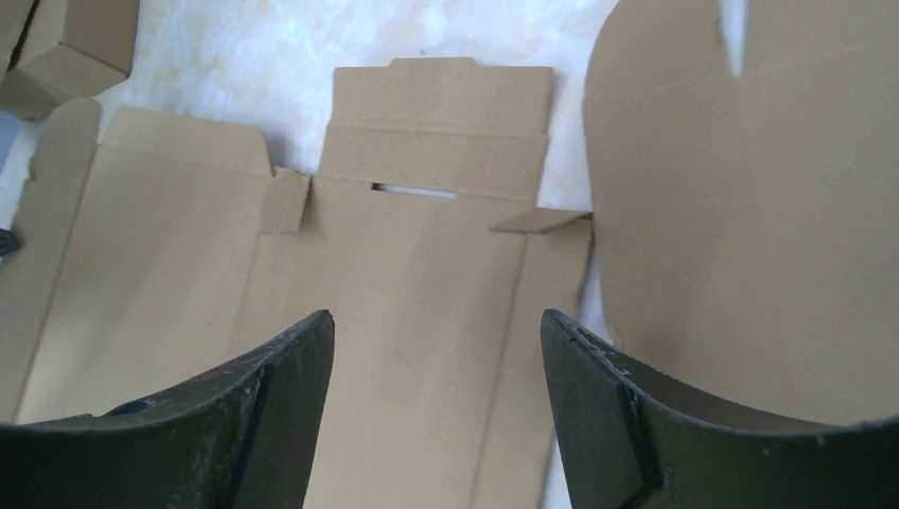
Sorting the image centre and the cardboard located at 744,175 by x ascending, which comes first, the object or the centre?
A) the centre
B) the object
A)

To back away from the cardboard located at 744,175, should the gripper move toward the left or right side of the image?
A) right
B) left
B)

